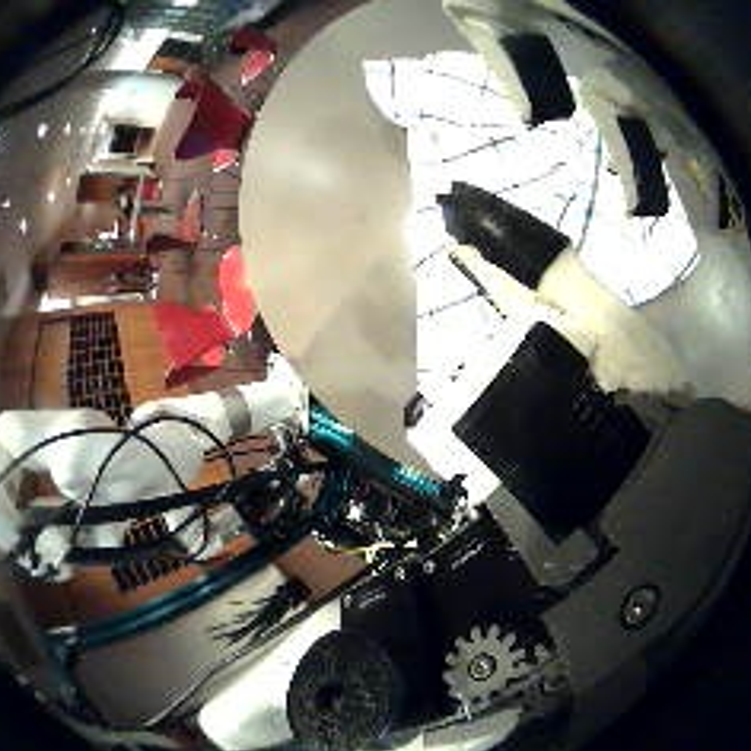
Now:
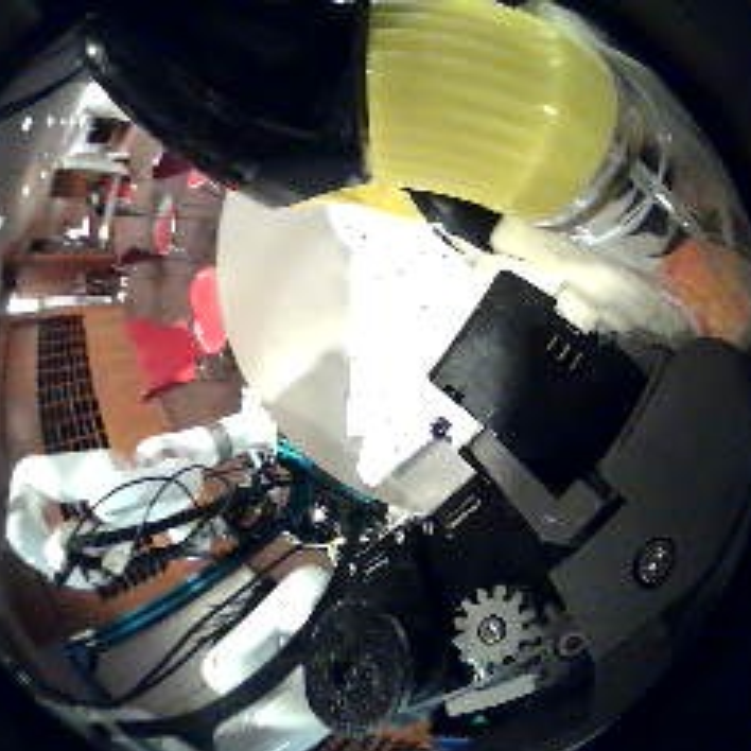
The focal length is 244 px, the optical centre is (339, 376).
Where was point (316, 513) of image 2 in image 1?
[352, 512]
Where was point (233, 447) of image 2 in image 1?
[253, 420]
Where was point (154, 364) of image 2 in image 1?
[177, 344]
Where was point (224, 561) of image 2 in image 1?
[238, 563]
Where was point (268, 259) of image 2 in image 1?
[299, 179]
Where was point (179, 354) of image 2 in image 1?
[206, 336]
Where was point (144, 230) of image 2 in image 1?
[172, 223]
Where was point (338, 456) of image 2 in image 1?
[397, 423]
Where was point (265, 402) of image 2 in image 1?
[294, 357]
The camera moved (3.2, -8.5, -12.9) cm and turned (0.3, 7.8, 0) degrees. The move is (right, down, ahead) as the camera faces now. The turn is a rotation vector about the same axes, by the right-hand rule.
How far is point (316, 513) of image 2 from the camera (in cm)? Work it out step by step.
Match in image 1: (352, 512)
Lens distortion: too large to triangulate
Depth by eye ≈ 78.4 cm
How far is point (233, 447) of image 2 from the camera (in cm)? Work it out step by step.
Match in image 1: (253, 420)
Lens distortion: too large to triangulate
Depth by eye ≈ 52.3 cm
